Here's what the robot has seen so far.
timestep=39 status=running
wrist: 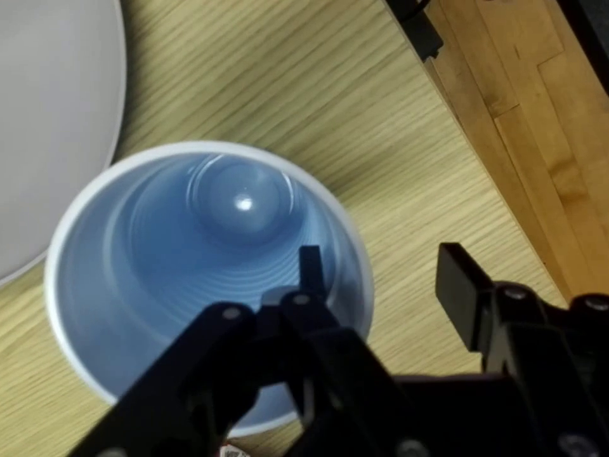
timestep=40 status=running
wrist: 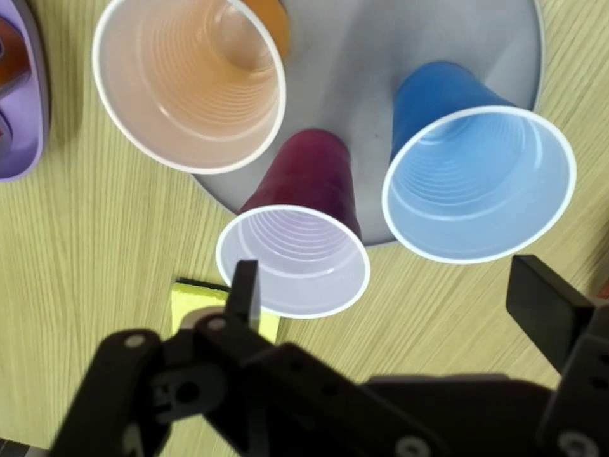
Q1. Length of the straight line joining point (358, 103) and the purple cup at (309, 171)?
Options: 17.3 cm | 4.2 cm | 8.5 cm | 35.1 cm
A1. 8.5 cm

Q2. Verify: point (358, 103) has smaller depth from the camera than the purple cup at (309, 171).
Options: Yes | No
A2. No

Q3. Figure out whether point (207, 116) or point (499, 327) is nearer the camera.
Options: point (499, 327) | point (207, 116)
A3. point (207, 116)

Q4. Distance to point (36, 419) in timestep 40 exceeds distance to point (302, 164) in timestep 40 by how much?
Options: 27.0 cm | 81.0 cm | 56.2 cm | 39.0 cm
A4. 39.0 cm

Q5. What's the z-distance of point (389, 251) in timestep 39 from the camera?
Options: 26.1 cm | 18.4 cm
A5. 26.1 cm

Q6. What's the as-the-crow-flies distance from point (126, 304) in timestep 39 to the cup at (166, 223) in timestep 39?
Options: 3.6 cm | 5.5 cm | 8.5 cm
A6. 5.5 cm

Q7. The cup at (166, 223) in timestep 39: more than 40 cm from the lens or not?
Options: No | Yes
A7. No

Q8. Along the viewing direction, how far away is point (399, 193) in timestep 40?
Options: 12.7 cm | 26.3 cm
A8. 26.3 cm

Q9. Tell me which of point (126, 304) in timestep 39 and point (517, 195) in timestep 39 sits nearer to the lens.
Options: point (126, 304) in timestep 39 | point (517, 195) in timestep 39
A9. point (126, 304) in timestep 39

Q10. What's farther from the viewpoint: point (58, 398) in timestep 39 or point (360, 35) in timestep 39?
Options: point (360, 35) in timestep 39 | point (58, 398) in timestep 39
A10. point (58, 398) in timestep 39

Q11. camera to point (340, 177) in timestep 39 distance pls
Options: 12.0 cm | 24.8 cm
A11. 24.8 cm

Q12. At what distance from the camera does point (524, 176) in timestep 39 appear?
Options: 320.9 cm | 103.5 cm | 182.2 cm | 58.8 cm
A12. 103.5 cm

